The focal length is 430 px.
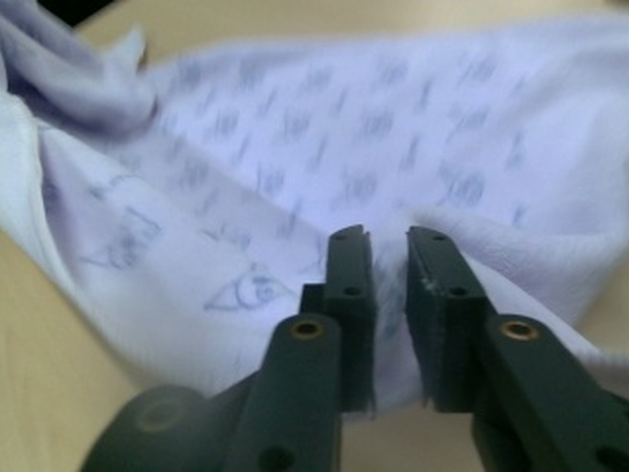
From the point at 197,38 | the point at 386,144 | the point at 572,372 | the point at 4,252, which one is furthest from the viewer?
the point at 197,38

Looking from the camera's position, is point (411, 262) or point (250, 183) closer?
point (411, 262)

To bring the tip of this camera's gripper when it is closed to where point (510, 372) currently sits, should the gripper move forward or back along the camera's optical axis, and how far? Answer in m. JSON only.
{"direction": "back", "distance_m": 0.053}

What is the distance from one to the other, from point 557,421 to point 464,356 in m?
0.027

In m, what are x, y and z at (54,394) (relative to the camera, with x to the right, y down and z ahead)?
(-0.142, 0.087, 0.244)

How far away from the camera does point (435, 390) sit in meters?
0.078

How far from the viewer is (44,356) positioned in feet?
0.861

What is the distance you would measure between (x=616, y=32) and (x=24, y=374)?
389mm

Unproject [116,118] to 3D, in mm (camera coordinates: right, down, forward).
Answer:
(-144, -86, 324)

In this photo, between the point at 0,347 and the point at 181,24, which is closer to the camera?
the point at 0,347

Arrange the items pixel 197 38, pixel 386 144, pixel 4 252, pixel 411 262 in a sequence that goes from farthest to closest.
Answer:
pixel 197 38
pixel 4 252
pixel 386 144
pixel 411 262

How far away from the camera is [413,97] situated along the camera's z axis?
24.1 centimetres

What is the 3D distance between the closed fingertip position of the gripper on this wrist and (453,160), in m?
0.116

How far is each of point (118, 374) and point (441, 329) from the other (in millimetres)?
215

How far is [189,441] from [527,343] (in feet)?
0.164

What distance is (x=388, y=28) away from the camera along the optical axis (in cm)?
35.3

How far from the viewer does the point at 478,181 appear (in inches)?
7.62

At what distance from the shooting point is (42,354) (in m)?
0.264

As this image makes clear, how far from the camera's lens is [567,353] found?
60 millimetres

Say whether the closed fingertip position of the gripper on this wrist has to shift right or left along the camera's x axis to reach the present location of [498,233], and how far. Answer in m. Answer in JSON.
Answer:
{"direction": "right", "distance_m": 0.041}

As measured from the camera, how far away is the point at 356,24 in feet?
1.221

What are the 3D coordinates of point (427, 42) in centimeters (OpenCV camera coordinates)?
(7.3, -12.4, 26.7)

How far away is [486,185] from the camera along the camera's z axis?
19.1 centimetres

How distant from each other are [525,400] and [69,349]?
0.272m

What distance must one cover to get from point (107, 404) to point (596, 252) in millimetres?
238

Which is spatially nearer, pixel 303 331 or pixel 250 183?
pixel 303 331

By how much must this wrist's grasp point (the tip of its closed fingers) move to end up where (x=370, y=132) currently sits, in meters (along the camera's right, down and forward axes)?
(0.013, -0.065, 0.122)
